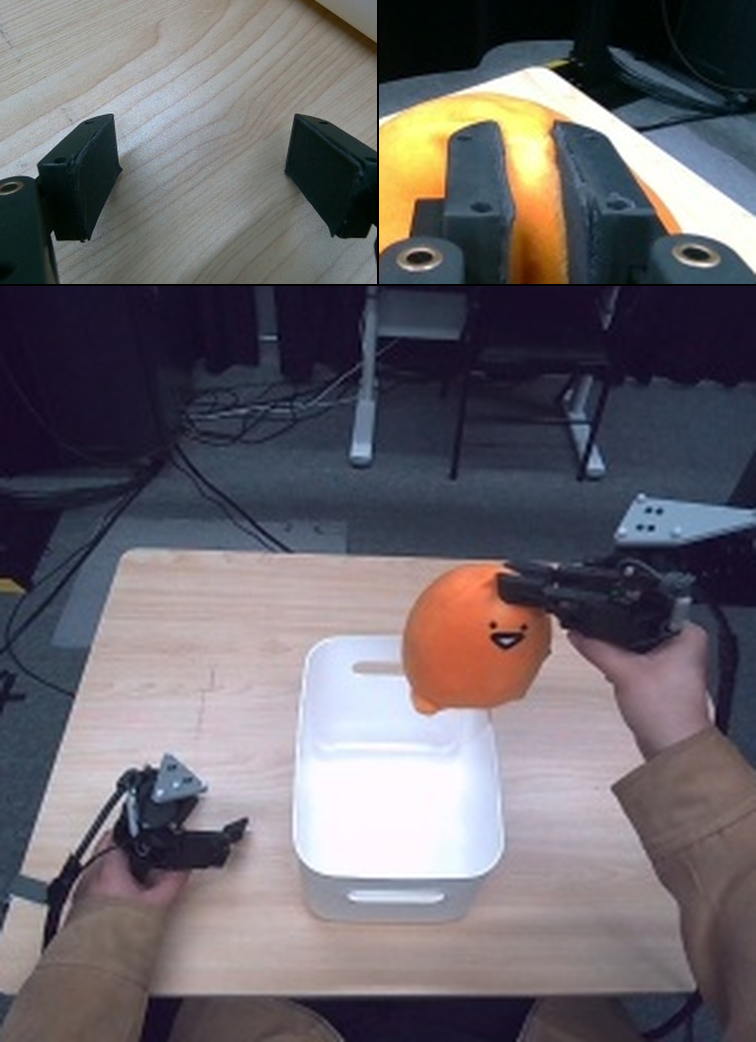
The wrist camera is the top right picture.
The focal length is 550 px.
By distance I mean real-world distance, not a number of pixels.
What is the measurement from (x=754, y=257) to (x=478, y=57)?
1.240 metres

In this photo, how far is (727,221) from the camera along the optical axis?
534 mm

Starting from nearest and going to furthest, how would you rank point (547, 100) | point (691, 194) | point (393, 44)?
point (691, 194), point (547, 100), point (393, 44)

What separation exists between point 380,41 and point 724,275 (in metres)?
1.430

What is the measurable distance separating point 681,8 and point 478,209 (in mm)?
1732

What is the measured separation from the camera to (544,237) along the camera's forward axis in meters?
0.094

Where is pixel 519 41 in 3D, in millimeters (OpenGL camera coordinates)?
(-155, 315, -1724)

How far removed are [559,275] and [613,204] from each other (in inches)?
0.74

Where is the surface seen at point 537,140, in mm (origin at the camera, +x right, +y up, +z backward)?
(-6, 0, -112)

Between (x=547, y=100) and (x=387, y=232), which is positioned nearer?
(x=387, y=232)

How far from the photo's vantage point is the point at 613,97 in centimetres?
178.6

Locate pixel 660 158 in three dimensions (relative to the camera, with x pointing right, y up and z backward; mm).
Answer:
(94, -17, -596)

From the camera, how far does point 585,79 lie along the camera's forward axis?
5.919 feet

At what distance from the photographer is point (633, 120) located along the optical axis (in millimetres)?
1715

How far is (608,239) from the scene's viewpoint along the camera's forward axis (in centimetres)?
8.0

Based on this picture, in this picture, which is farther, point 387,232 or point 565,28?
point 565,28

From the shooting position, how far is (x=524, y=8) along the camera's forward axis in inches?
64.58

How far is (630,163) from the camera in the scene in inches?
23.00

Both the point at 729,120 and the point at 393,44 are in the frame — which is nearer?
the point at 393,44

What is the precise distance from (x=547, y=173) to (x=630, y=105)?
1.688m

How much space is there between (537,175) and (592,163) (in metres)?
0.013

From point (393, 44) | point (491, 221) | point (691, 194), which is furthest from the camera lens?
point (393, 44)

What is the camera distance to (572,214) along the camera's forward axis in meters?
0.090
